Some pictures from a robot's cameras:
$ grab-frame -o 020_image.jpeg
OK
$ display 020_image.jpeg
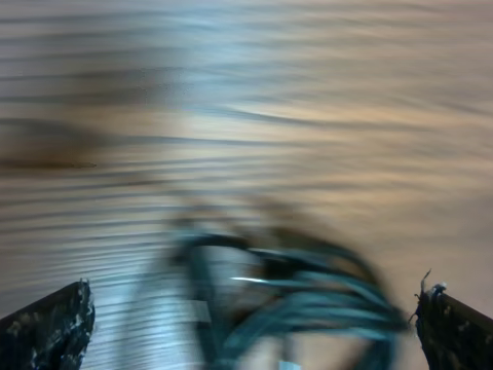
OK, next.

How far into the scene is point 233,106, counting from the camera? 14.3 centimetres
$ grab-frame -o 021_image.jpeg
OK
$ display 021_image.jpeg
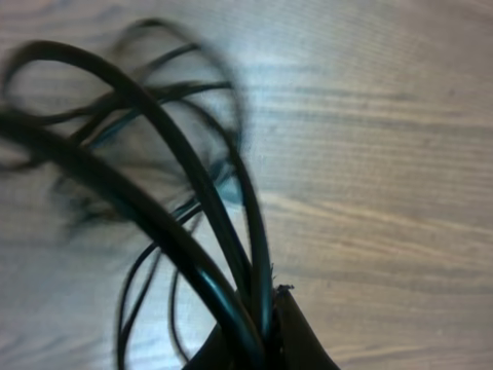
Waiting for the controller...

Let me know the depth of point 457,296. 39.2 centimetres
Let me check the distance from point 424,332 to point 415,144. 23.8 centimetres
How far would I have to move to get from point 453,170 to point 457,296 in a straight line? 16.4 centimetres
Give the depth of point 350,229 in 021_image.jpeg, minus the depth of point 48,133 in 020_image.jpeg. 21.3 centimetres
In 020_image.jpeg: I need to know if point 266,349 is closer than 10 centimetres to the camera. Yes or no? No
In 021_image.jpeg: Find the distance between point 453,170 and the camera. 34.7 centimetres
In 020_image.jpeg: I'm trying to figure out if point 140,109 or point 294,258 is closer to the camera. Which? Point 140,109
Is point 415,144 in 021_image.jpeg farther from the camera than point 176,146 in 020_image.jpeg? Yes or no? Yes
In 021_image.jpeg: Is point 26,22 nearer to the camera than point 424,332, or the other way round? Point 26,22
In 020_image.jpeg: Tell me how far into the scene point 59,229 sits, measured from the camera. 13.7 centimetres
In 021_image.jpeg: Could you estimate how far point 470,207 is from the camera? 36.4 centimetres
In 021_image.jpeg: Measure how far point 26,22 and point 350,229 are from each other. 32.5 centimetres
